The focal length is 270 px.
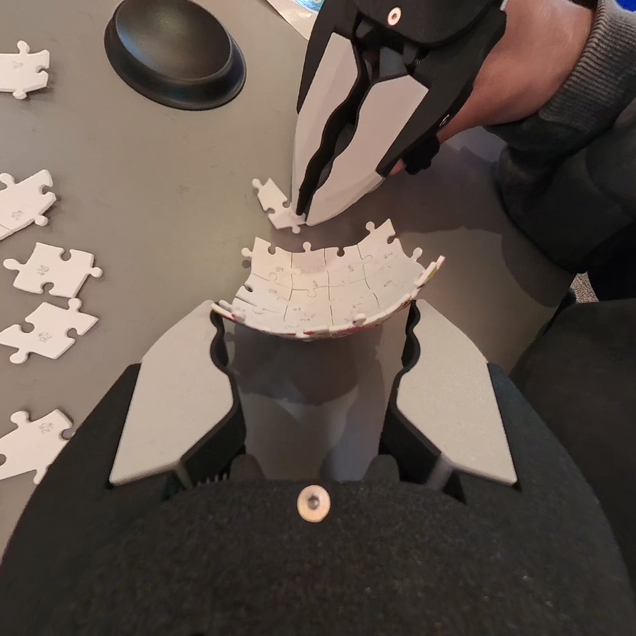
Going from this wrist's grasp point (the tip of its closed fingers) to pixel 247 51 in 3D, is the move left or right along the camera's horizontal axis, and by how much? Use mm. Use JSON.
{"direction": "left", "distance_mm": 54}

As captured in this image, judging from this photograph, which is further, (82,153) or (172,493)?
(82,153)

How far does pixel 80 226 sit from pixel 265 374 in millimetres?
137

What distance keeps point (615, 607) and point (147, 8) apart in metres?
0.329

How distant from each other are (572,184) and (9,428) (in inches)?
15.00

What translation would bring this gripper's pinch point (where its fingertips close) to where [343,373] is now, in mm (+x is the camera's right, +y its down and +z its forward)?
(19, 47, 37)

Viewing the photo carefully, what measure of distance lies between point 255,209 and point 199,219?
0.038 meters

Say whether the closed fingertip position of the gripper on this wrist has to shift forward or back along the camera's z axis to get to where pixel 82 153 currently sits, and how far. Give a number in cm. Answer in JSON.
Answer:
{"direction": "forward", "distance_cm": 1.9}

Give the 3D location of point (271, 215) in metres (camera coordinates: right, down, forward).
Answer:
(-0.032, -0.072, 0.187)

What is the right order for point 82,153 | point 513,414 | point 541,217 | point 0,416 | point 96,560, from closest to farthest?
point 96,560, point 513,414, point 0,416, point 82,153, point 541,217

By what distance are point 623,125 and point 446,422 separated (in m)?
0.243

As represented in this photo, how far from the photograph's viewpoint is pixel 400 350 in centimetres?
19.5

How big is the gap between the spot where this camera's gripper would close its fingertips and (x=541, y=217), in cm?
23.0

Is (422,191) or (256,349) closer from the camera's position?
(256,349)

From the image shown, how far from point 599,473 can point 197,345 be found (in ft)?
0.619

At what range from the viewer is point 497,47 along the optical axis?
0.461 ft

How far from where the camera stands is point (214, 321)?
0.107 m

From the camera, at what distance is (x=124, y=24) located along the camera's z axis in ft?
0.566

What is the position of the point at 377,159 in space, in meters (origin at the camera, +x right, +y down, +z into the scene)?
(0.032, -0.085, 0.144)

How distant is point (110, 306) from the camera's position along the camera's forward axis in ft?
0.493

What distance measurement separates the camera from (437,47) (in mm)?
121

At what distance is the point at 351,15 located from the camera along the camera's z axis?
0.136 metres

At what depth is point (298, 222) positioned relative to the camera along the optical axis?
0.625 feet

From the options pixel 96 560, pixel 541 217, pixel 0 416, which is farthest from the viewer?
pixel 541 217

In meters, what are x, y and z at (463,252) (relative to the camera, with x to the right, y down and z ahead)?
(0.126, -0.056, 0.230)

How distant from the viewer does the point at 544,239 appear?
244mm
